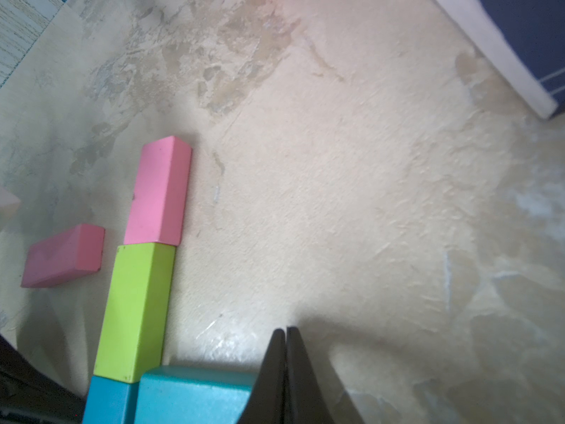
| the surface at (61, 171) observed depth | 221 millimeters |
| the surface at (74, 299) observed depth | 166 millimeters |
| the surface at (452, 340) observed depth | 80 millimeters |
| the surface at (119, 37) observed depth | 247 millimeters |
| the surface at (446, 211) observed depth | 90 millimeters |
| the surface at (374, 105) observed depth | 113 millimeters |
